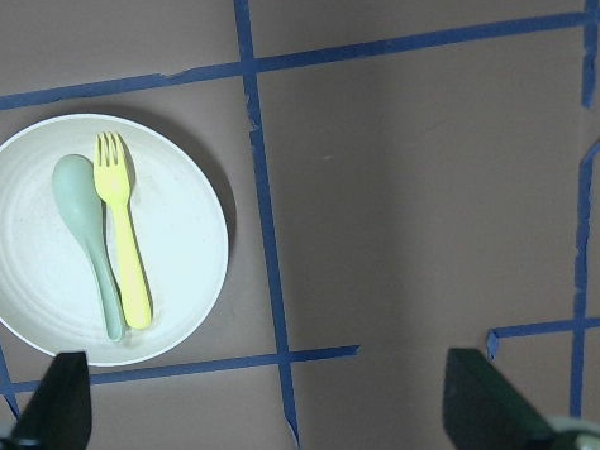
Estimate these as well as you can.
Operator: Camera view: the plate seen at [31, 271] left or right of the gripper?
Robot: Left
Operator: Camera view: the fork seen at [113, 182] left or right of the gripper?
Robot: Left
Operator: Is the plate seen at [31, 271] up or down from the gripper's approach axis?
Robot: Down
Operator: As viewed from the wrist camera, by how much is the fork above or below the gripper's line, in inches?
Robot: Up: 0.4 inches
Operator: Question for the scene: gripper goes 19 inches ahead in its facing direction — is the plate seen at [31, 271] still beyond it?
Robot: Nope
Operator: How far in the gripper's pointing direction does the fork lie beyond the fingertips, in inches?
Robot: 10.9 inches
